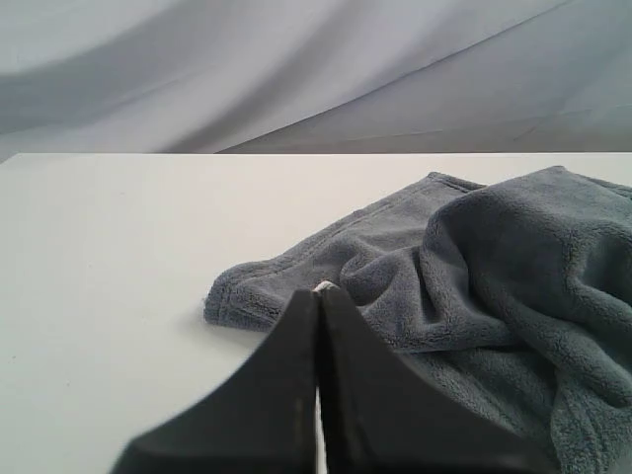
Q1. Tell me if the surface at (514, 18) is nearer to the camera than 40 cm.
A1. no

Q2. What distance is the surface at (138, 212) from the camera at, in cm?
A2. 52.5 cm or so.

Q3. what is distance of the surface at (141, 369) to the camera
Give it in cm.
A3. 34.1 cm.

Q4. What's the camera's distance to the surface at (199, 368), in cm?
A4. Its depth is about 33.9 cm.

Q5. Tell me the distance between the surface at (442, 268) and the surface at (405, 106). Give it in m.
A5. Close to 0.768 m.

